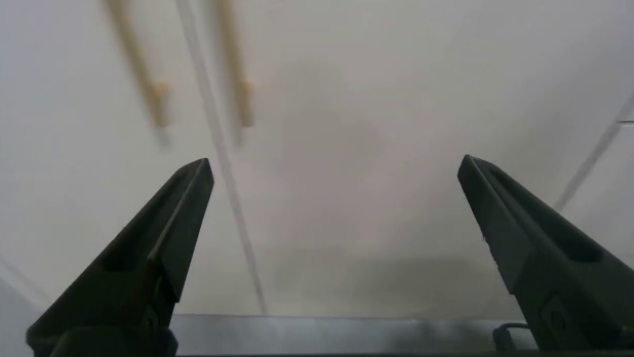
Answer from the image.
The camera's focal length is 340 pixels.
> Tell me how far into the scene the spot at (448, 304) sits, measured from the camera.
61.3 cm
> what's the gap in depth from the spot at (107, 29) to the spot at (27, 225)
18.0 cm
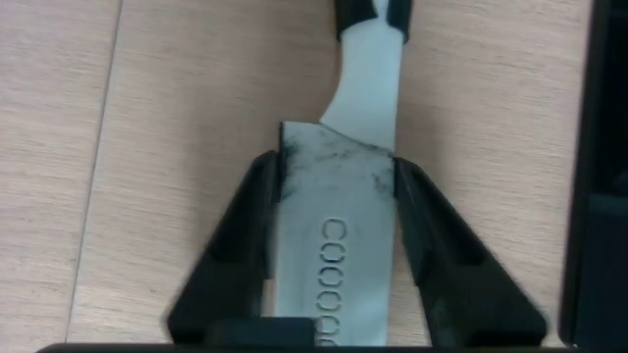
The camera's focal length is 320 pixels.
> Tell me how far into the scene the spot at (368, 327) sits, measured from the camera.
12.0 cm
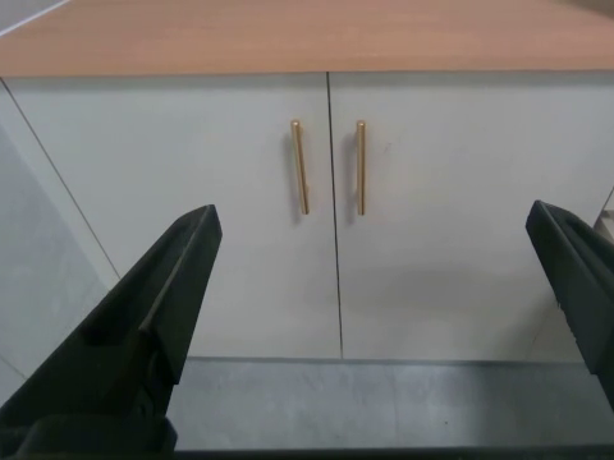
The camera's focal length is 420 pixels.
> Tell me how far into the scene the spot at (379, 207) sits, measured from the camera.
65.2 cm
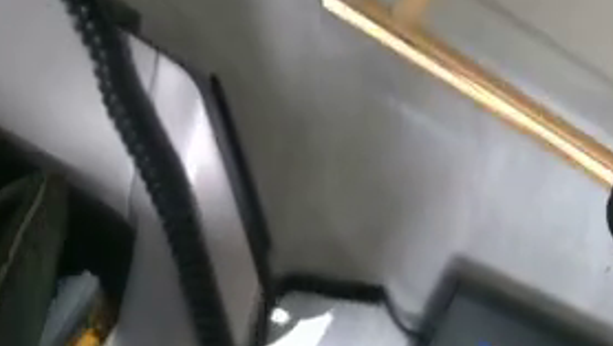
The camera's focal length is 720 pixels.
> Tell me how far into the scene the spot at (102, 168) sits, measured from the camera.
47.7 cm
